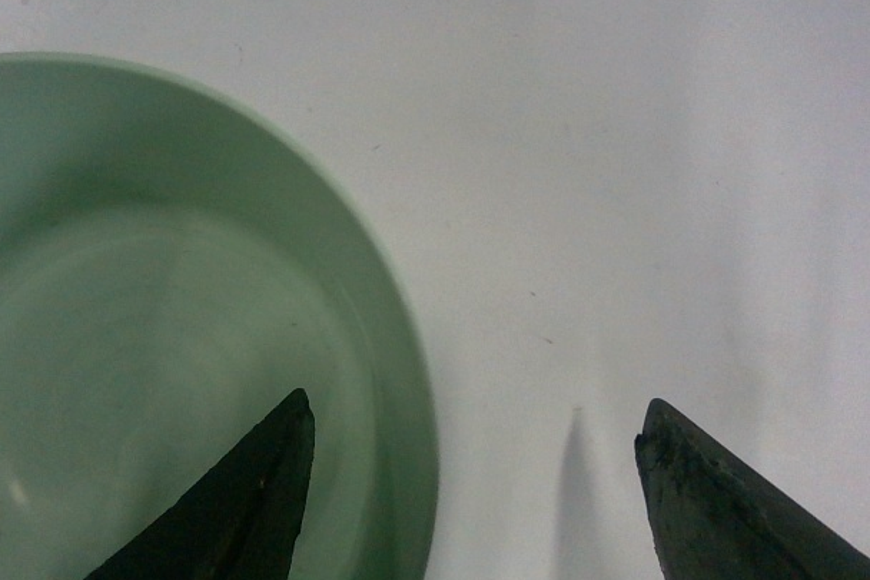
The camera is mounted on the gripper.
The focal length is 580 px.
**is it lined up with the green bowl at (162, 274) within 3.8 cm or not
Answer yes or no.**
No.

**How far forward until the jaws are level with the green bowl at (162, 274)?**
3.0 cm.

